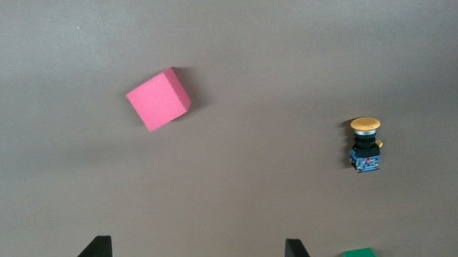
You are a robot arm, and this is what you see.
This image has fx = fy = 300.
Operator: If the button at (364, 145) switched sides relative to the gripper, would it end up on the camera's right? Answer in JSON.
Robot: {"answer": "no"}
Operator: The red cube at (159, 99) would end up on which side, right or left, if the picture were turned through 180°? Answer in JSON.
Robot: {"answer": "right"}
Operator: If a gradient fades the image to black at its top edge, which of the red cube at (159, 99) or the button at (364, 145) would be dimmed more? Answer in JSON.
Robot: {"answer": "the red cube"}
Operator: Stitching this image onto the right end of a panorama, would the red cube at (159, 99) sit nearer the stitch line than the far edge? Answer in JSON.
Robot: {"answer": "yes"}
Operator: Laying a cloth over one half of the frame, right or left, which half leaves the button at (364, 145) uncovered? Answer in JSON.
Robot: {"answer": "left"}
